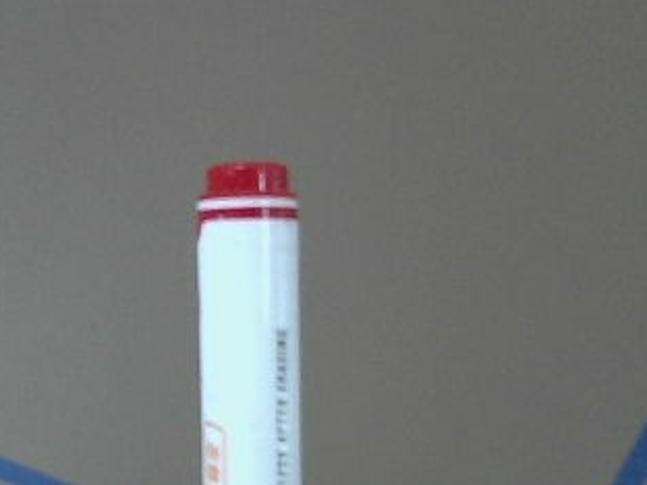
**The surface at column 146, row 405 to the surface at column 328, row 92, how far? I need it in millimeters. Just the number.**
138

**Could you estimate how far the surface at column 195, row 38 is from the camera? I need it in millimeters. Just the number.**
339

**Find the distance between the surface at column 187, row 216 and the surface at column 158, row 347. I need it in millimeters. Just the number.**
53

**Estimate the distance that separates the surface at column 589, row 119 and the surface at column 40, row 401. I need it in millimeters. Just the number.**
227

